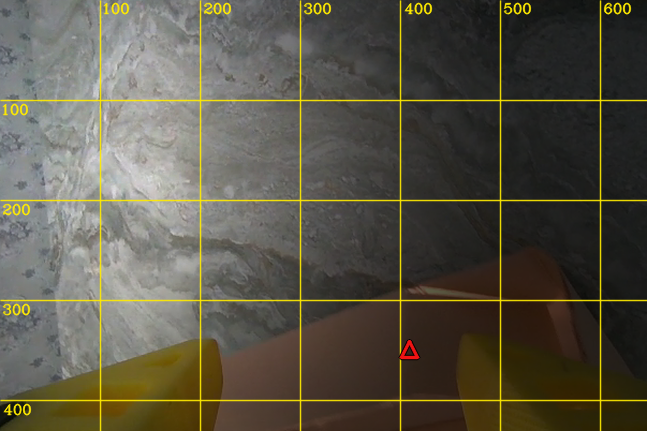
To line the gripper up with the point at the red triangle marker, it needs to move 2 cm right.
